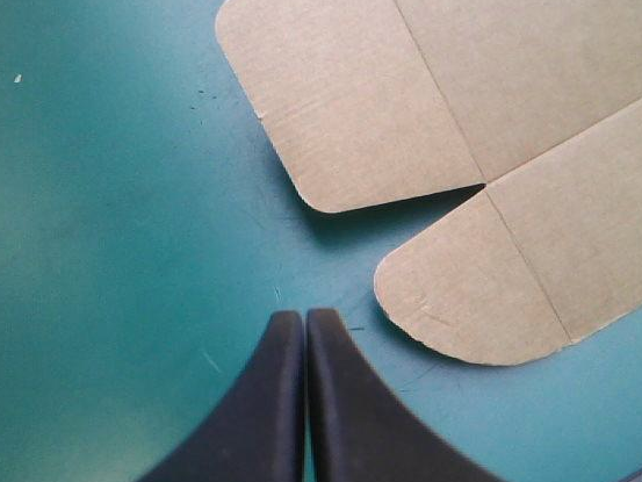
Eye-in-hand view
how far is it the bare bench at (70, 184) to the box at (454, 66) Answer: ~9.8 inches.
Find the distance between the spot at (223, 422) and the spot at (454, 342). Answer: ~9.9 inches.
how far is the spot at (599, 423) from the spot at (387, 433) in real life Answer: ~11.4 inches.
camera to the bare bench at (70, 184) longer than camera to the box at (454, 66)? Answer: Yes.
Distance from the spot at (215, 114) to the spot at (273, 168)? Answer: ~2.2 inches.
